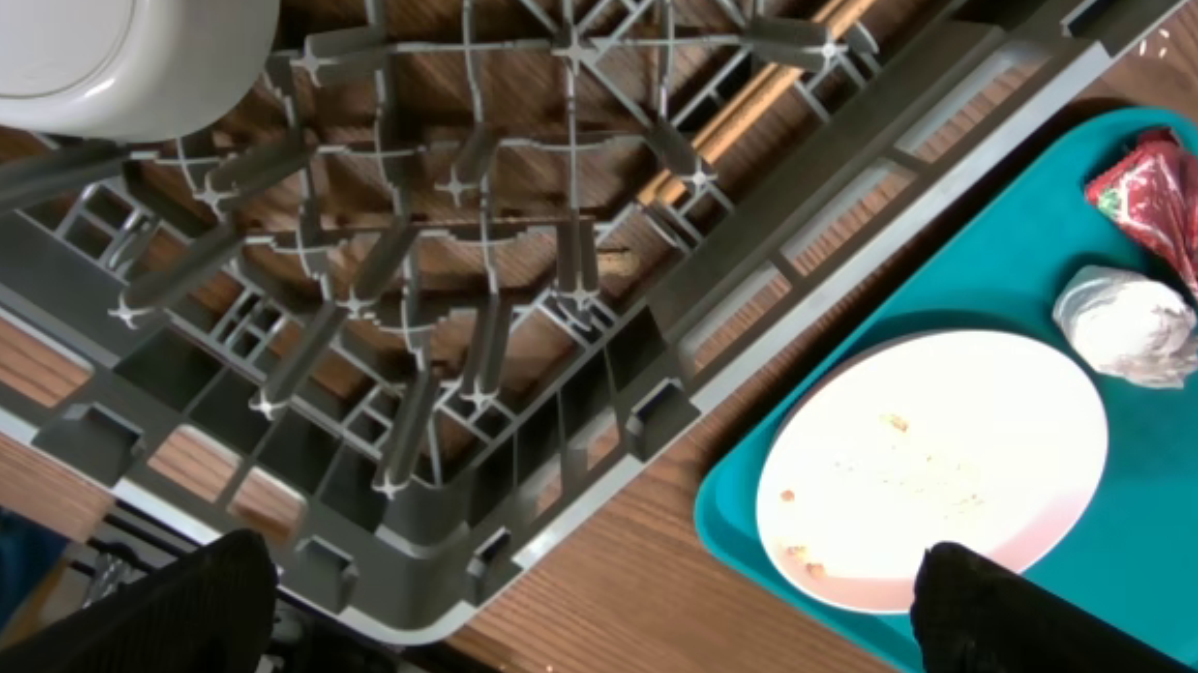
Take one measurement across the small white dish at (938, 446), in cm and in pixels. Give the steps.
Real size ≈ 18.4 cm
Edges: (760, 524), (1102, 406)
Apparent size = √((1102 - 760)² + (524 - 406)²) = 362 px
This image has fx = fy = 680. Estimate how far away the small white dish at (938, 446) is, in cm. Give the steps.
Distance from the camera = focal length × real size / apparent size = 680 × 18.4 / 362 = 34.6 cm
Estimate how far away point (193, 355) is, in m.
0.298
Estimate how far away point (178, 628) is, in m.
0.074
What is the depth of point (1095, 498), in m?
0.396
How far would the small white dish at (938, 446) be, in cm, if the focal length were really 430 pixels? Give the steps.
Distance from the camera = focal length × real size / apparent size = 430 × 18.4 / 362 = 21.9 cm
